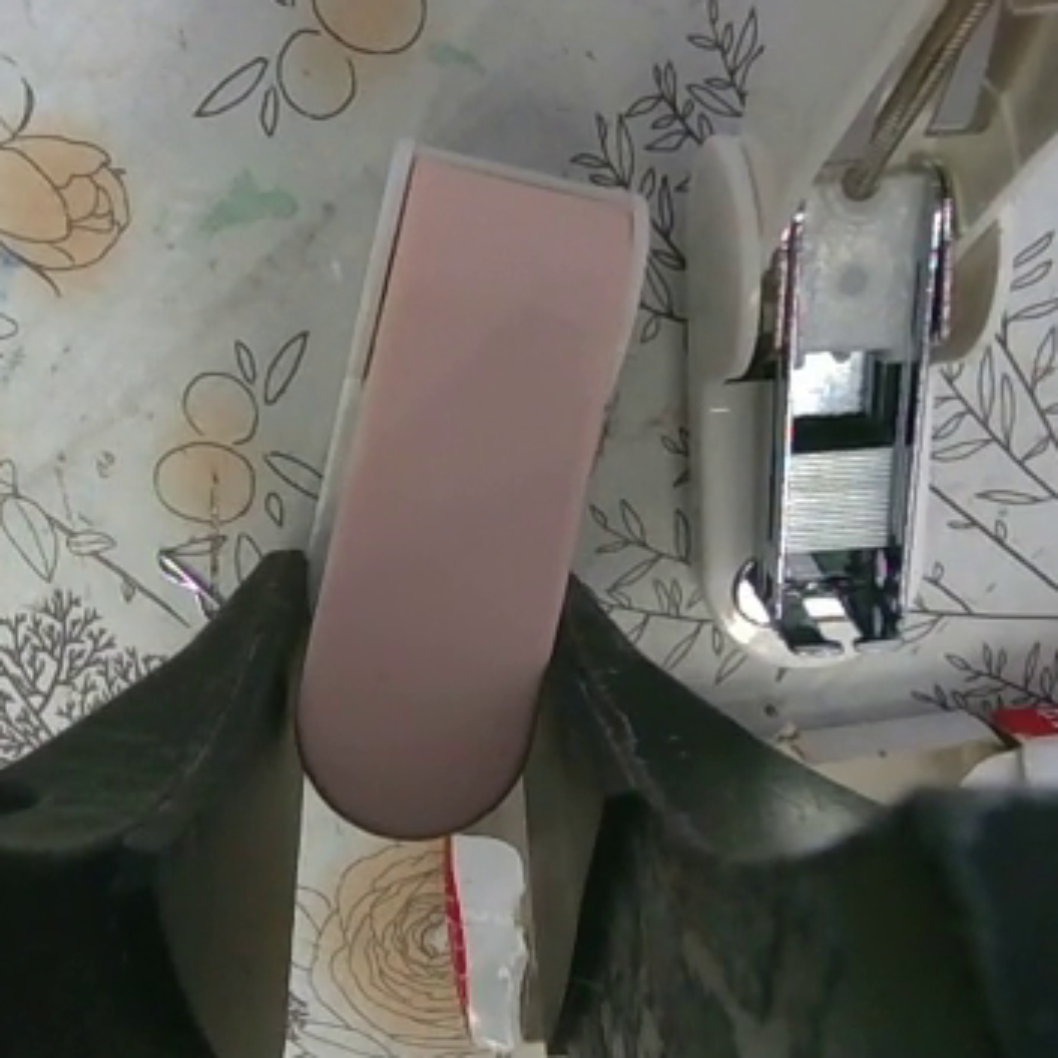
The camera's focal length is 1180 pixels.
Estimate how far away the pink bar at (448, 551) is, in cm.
11.2
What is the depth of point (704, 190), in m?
0.127
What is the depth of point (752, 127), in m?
0.114
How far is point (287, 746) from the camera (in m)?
0.106
